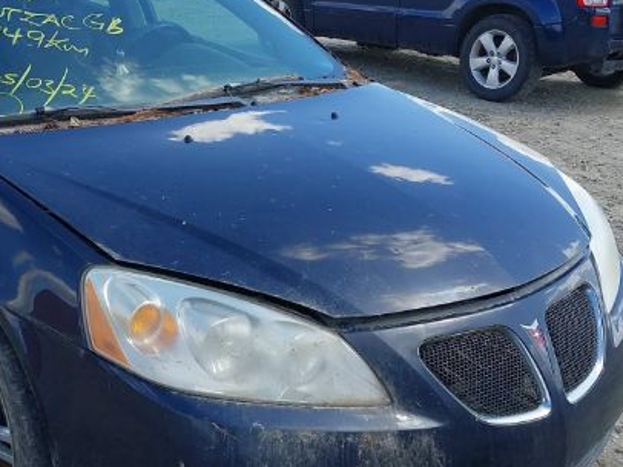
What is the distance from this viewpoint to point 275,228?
2.51 metres

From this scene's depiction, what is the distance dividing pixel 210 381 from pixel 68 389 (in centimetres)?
35

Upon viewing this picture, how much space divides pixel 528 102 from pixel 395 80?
4.14ft

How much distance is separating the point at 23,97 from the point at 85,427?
1185 millimetres

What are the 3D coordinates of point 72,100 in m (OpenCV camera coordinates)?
(-0.73, -0.41, 3.14)

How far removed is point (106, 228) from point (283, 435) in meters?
0.64

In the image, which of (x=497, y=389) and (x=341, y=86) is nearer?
(x=497, y=389)

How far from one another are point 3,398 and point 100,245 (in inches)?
18.5

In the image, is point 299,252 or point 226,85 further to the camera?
point 226,85

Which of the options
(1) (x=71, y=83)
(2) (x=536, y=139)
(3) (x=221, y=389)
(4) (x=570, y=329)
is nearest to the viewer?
(3) (x=221, y=389)

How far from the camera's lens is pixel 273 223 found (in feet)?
8.30

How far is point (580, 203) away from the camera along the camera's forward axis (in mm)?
3178

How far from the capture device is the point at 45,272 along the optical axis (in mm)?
2367

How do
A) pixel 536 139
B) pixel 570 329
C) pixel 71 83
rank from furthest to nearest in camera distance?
pixel 536 139 > pixel 71 83 > pixel 570 329

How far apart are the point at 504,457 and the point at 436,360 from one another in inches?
10.7

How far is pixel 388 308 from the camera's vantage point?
2.35 m

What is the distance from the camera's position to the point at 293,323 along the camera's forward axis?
2.28 metres

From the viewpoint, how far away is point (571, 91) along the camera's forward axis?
1018cm

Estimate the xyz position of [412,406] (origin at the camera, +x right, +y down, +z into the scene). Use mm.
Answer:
(213, 371, 2292)

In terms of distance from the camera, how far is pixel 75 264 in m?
2.34

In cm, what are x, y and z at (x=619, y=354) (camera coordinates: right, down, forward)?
(78, 31, 278)

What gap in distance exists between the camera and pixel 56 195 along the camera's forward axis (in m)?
2.53

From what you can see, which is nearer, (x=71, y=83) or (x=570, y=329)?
(x=570, y=329)
